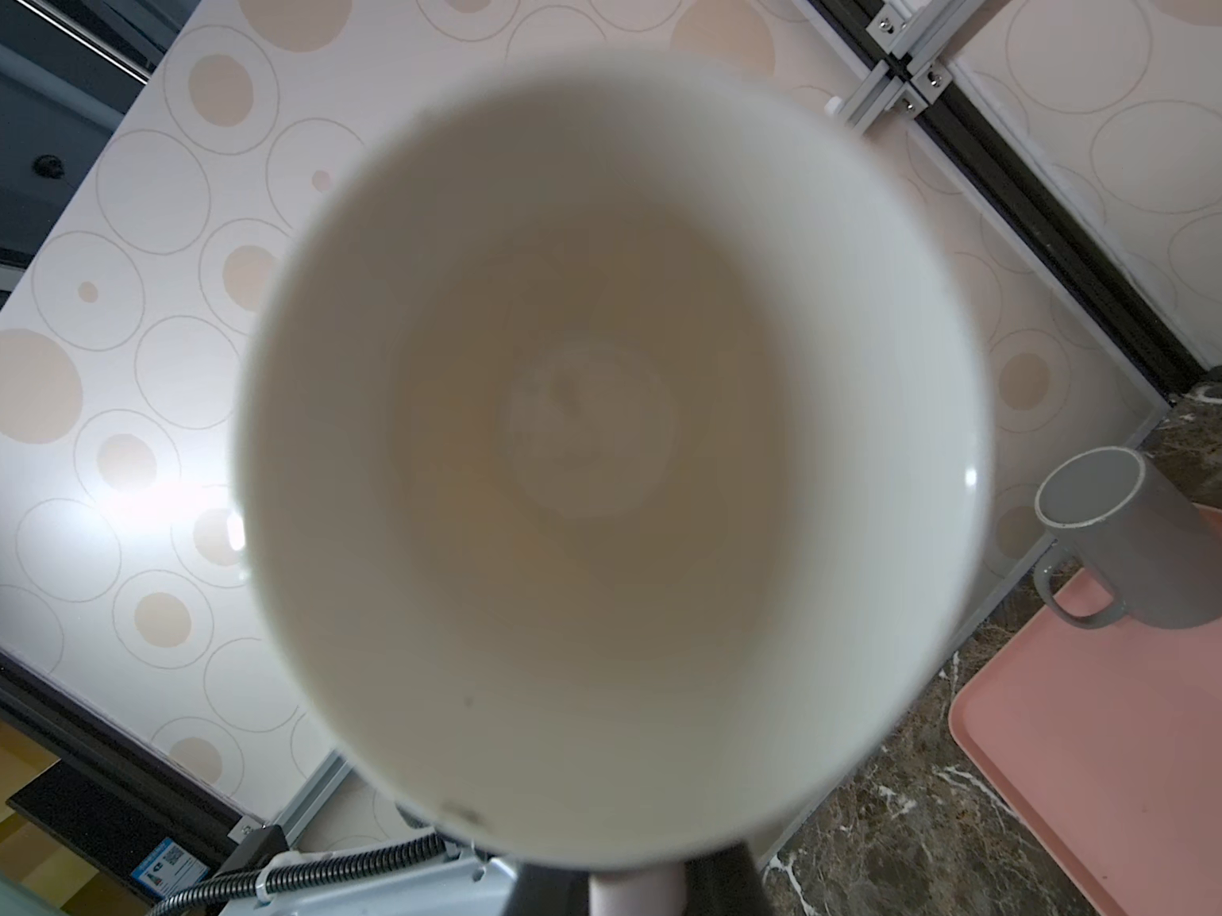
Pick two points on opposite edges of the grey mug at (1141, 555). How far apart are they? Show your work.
Real span ≈ 13.0 cm
Edges: (1141, 452), (1141, 621)
Span in pixels = 621 − 452 = 169 px
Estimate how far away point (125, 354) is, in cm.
52.6
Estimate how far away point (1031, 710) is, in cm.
44.9
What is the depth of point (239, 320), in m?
0.53
